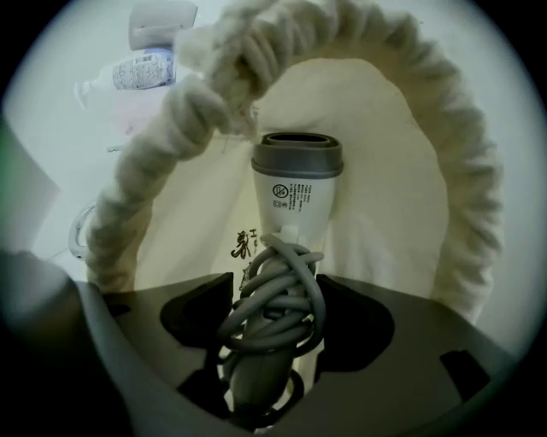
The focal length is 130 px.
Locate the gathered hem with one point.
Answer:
(171, 128)

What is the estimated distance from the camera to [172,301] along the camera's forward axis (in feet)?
0.150

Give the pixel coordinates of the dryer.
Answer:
(295,183)

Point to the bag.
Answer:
[409, 214]

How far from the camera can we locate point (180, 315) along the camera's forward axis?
39 mm
